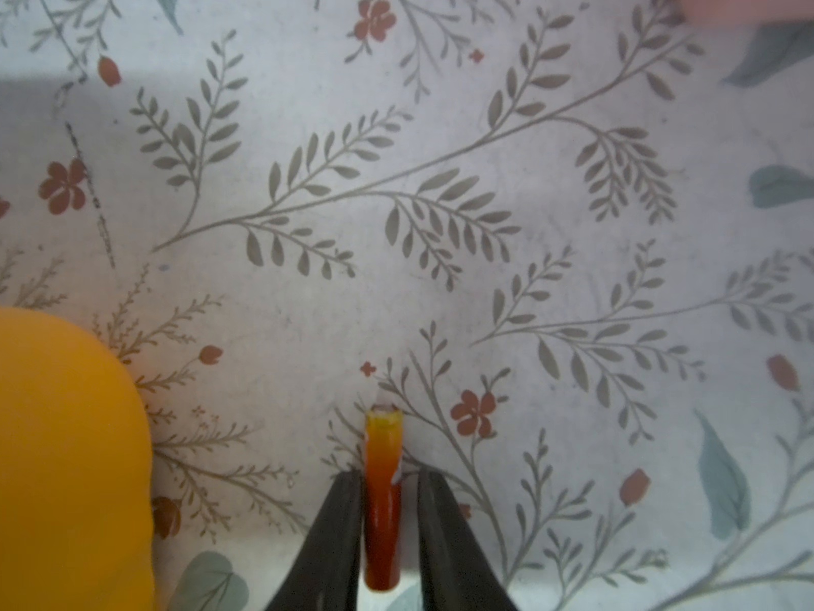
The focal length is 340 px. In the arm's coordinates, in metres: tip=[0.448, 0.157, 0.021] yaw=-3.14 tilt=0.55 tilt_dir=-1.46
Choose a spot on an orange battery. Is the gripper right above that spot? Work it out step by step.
Orange battery: at (384, 418)
Going straight down, the gripper lands at: (390, 494)
Gap right in the picture ≈ -0.002 m
Gap up in the picture ≈ 0.020 m
Picture right, in the arm's axes = (cos(yaw), sin(yaw)) = (cos(-3.14), sin(-3.14)) = (-1.000, -0.002)
Picture up, in the arm's axes = (-sin(yaw), cos(yaw)) = (0.002, -1.000)
Move = gap right · picture right + gap up · picture up = -0.002 · (-1.000, -0.002) + 0.020 · (0.002, -1.000) = (0.002, -0.020) m
Target = tip + move = (0.448, 0.157) + (0.002, -0.020) = (0.450, 0.137) m
Length of the move = √(0.002² + (-0.020)²) = 0.02010 m
Lined up (within 0.02 m)? 0.02010 ≥ 0.02, so no
